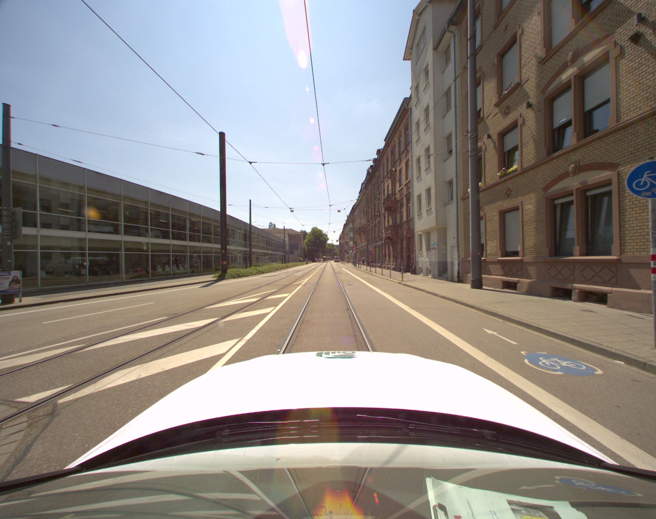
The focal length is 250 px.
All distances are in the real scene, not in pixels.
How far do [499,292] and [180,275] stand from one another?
2360cm

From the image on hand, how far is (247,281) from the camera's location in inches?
720

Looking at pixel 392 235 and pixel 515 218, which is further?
pixel 392 235

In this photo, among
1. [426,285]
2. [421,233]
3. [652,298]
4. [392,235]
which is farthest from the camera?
[392,235]

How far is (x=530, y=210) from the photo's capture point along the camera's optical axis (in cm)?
896

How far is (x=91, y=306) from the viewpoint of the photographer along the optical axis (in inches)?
363

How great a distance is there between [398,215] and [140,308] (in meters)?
23.1

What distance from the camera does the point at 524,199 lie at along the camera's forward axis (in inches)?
364

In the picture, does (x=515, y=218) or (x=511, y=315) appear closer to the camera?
(x=511, y=315)

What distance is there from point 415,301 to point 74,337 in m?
9.13

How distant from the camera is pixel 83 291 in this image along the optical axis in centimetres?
1306

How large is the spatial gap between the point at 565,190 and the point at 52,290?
77.1ft

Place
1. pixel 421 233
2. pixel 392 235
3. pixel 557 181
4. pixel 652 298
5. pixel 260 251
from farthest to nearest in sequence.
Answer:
pixel 260 251 → pixel 392 235 → pixel 421 233 → pixel 557 181 → pixel 652 298

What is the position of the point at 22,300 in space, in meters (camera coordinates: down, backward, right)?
(1.69, -9.96, -12.58)

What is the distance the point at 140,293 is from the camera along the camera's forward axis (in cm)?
1293

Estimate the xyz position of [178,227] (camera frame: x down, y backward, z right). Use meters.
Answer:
(-3.78, -30.89, -19.46)

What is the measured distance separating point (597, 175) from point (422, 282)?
355 inches

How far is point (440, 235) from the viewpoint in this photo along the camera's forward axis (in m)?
16.6

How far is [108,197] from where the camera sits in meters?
17.2

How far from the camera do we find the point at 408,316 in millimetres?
6443

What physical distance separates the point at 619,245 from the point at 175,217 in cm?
2960

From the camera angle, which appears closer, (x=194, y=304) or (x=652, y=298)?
(x=652, y=298)

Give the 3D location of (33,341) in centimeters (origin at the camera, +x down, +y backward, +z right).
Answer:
(163, -486, -593)
